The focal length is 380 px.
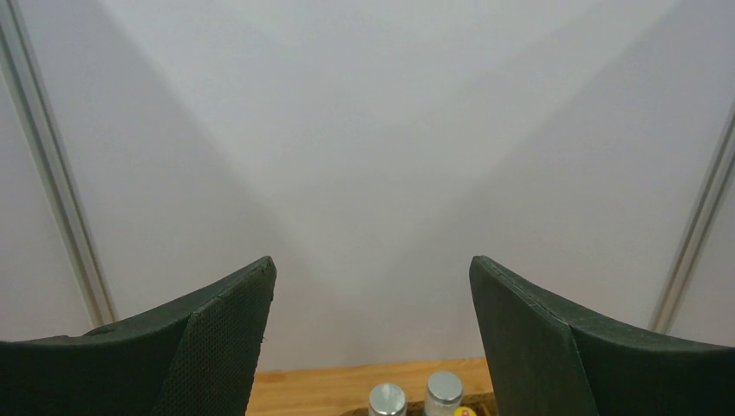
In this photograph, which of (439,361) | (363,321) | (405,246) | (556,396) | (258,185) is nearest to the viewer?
(556,396)

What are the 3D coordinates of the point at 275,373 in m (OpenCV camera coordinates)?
(-0.218, 0.357, 0.820)

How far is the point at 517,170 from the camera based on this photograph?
700mm

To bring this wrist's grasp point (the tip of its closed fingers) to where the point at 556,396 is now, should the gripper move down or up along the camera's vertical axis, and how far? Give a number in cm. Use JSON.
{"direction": "down", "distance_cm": 2.2}

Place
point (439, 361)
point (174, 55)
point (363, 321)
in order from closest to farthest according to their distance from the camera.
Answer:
point (174, 55), point (363, 321), point (439, 361)

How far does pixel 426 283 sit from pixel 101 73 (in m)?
0.675

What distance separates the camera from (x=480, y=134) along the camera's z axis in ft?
2.184

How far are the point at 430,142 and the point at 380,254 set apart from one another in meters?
0.237

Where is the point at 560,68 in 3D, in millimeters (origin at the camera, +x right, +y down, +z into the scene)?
(317, -245, 632)

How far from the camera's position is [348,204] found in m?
0.694

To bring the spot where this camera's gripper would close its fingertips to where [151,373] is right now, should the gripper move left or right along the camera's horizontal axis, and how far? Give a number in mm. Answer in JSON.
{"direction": "left", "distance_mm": 38}

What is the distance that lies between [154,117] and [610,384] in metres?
0.697

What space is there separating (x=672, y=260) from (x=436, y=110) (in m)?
0.645

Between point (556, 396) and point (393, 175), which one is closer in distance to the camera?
point (556, 396)

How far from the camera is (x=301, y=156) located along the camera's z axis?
2.142ft

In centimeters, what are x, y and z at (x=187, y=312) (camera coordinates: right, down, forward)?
(-4.2, 2.3, 8.4)

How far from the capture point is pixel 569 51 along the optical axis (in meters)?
0.623

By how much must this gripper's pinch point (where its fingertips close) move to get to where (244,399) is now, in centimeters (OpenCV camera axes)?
(-3.9, 4.0, -3.5)

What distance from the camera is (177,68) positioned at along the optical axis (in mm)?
581

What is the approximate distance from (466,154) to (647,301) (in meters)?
0.589

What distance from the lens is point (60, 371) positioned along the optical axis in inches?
1.86

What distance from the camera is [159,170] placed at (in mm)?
638

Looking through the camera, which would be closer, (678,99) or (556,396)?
(556,396)

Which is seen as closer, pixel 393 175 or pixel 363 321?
pixel 393 175

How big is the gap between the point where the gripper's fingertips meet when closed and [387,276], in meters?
0.624

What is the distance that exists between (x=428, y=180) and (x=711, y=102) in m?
0.539

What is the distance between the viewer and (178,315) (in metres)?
0.083
